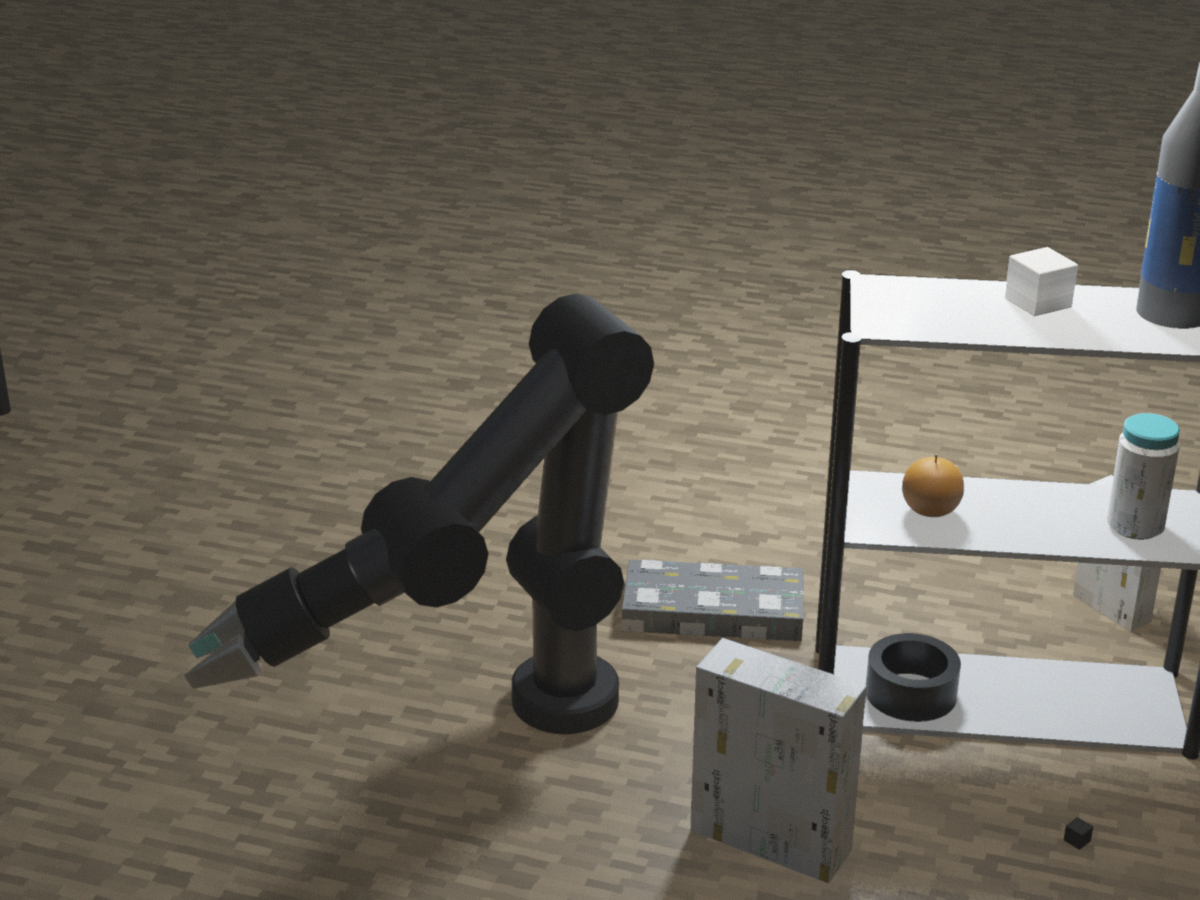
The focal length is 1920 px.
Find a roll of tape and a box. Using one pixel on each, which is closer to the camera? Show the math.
Roll of tape: at (912, 692), depth ≈ 214.7 cm
Box: at (776, 758), depth ≈ 191.0 cm
Depths: 191.0 < 214.7
Answer: box
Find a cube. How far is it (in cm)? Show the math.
Position in the image: (1041, 281)
Edge pixels: (1007, 277), (1074, 286)
Span in the image = sqrt((1074 - 1007)^2 + (286 - 277)^2) = 68 px
Real span ≈ 6.8 cm
Distance from the camera = focal length * real span / span in the image = 1920 * 6.8 / 68 = 192.0 cm
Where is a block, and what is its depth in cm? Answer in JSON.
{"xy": [1078, 833], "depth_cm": 198.7}
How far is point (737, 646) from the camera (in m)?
1.94
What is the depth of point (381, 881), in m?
1.95
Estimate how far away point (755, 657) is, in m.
1.93
